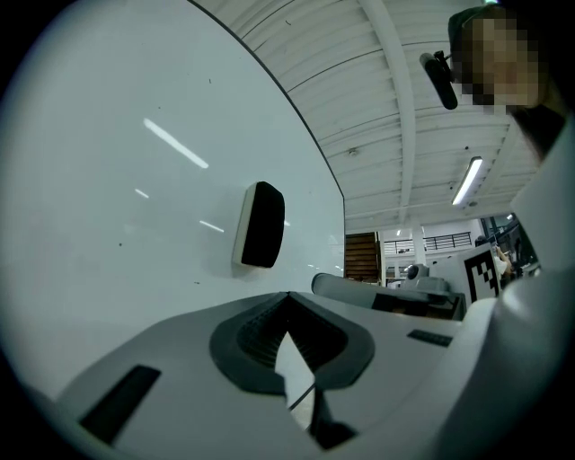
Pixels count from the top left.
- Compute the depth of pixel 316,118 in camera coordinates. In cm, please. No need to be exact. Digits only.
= 114
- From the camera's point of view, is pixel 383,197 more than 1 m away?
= Yes
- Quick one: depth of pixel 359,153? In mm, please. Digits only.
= 1431
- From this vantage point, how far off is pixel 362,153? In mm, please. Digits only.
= 1421
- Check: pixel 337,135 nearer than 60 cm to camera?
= No
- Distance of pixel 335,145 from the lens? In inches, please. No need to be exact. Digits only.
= 56
